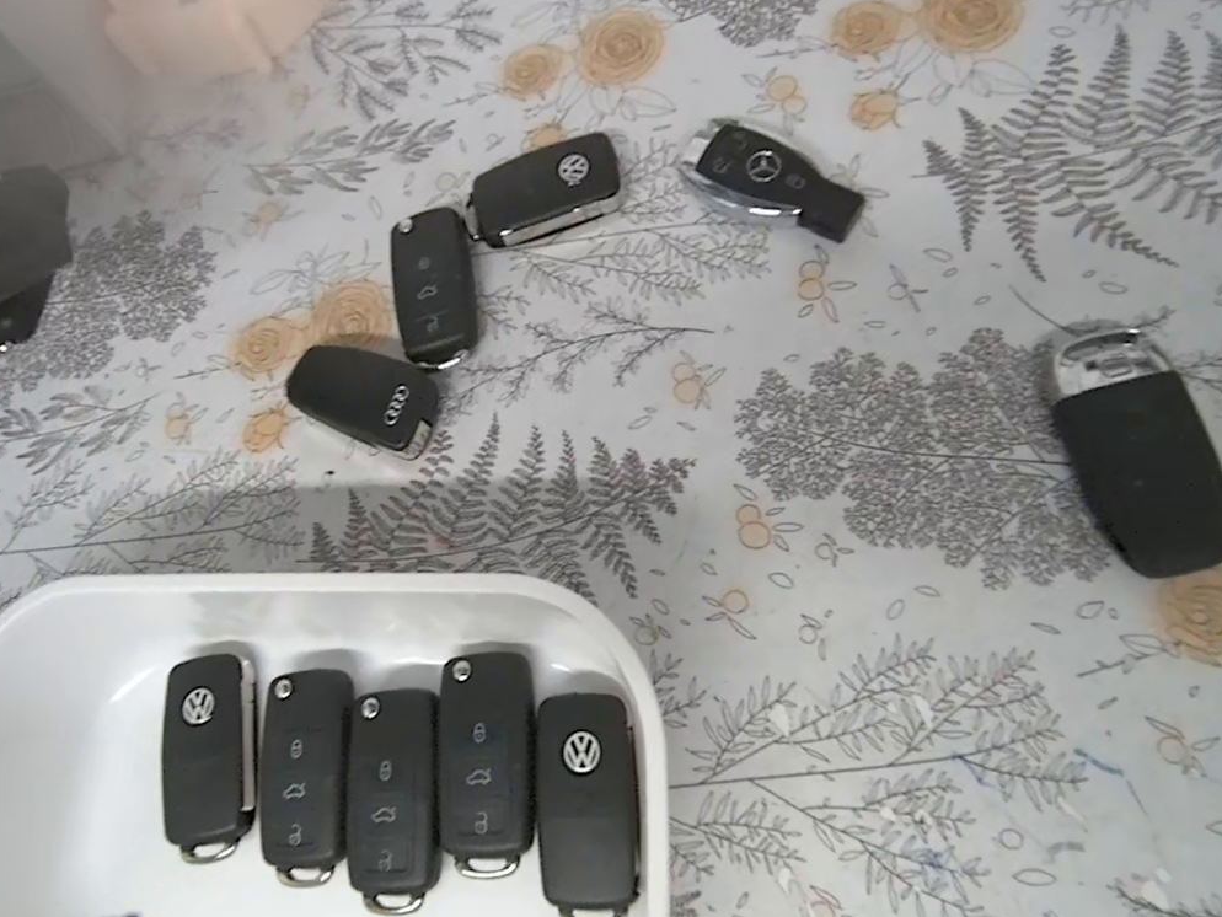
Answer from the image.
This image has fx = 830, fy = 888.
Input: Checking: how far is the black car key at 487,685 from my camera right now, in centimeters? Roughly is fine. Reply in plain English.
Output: Looking through the camera, the black car key at 487,685 is about 29 centimeters away.
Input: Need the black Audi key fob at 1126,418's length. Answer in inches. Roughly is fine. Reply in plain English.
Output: Along its longest axis, the black Audi key fob at 1126,418 measures 3 inches.
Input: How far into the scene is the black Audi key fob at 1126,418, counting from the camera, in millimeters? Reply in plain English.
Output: The distance between the lens and the black Audi key fob at 1126,418 is 273 millimeters.
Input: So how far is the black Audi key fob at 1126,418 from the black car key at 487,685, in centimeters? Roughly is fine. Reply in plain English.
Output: The segment joining the black Audi key fob at 1126,418 and the black car key at 487,685 has a length of 23 centimeters.
